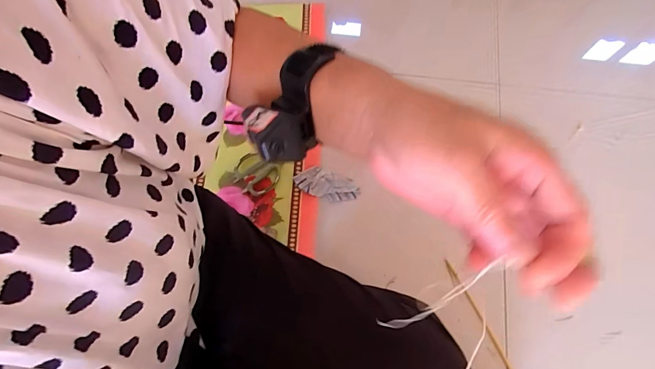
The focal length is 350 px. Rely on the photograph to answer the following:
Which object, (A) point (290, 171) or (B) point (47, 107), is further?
(A) point (290, 171)

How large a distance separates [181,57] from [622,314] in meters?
0.91

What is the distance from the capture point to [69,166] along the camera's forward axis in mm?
195

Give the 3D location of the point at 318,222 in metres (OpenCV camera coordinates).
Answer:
(-0.020, 0.087, 0.802)

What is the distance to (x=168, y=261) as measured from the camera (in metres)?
0.27

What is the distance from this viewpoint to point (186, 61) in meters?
0.26

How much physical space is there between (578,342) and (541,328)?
0.244 ft

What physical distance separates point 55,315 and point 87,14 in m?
0.17

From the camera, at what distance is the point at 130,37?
219mm

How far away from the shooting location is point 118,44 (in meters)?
0.22

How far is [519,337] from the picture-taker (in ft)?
2.28

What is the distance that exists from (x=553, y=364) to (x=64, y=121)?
33.79 inches

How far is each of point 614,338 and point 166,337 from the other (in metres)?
0.83

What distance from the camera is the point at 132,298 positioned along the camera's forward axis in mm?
238

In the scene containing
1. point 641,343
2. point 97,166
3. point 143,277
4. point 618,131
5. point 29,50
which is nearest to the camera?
point 29,50

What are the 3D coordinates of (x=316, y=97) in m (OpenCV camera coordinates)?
(-0.008, -0.060, 0.240)

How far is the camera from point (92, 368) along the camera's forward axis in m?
0.22

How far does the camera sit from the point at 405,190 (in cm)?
20.5

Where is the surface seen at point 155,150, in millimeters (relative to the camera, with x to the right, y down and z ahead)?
(-125, -25, 253)

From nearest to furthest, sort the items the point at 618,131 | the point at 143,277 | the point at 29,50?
1. the point at 29,50
2. the point at 143,277
3. the point at 618,131

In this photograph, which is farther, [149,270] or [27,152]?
[149,270]

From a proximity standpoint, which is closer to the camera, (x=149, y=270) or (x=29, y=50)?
(x=29, y=50)

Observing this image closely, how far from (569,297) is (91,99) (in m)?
0.27
